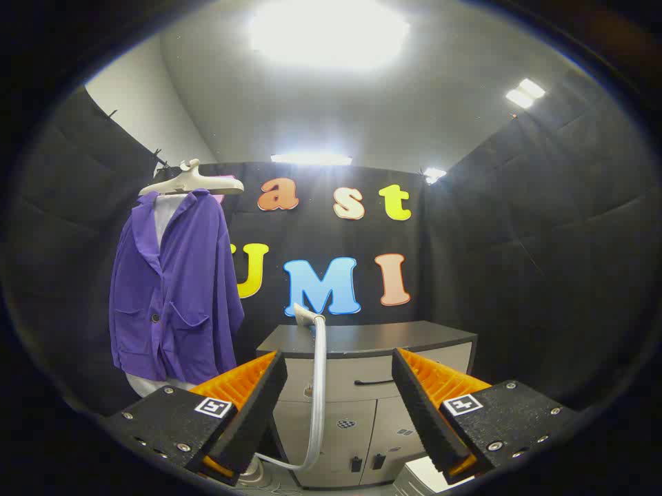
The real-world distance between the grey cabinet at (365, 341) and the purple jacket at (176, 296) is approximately 468 millimetres.
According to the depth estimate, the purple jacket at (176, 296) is 415 millimetres from the camera.
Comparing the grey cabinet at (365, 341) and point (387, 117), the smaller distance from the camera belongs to the grey cabinet at (365, 341).
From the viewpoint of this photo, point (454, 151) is 2618 millimetres away.
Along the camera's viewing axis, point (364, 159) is 3103 millimetres out.
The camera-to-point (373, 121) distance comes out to 2272 millimetres.
